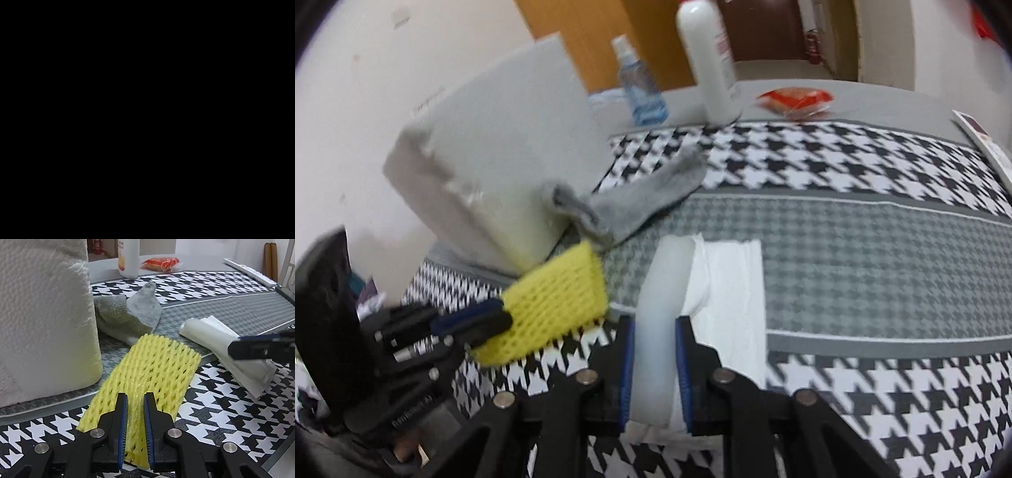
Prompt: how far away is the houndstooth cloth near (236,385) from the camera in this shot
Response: 168 millimetres

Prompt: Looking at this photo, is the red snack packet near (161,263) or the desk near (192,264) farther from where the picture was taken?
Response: the desk

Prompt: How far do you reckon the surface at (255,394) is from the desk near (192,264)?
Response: 399 millimetres

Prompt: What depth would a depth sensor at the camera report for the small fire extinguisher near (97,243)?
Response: 2924 millimetres

